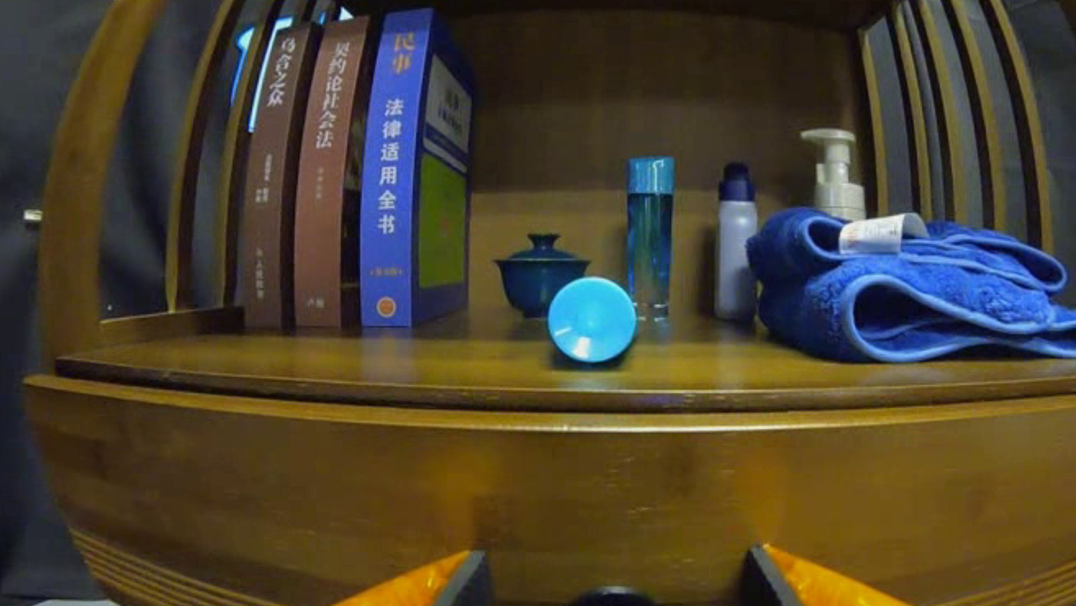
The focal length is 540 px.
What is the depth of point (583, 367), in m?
0.19
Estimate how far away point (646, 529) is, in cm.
14.3
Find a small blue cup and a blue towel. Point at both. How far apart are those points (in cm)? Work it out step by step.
Small blue cup: at (593, 318), depth ≈ 19.1 cm
Blue towel: at (942, 298), depth ≈ 19.7 cm
Gap in the image plane ≈ 14.7 cm
Depth gap = 19.7 - 19.1 = 0.6 cm
Total distance = √(gap in the image plane² + depth gap²) = √(14.7² + 0.6²) = 14.7 cm
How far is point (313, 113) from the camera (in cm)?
29.9
